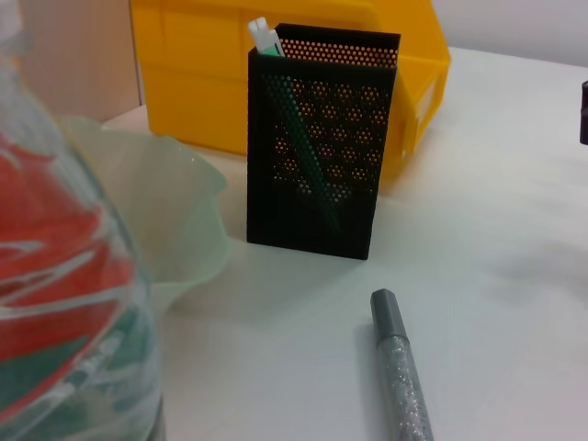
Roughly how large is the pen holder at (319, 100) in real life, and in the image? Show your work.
Real size ≈ 12.9 cm
Edge pixels: (301, 249), (326, 28)
Size in pixels = √((326 − 301)² + (249 − 28)²) = 222 px
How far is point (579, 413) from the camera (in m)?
0.232
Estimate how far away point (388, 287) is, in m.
0.298
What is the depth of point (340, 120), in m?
0.280
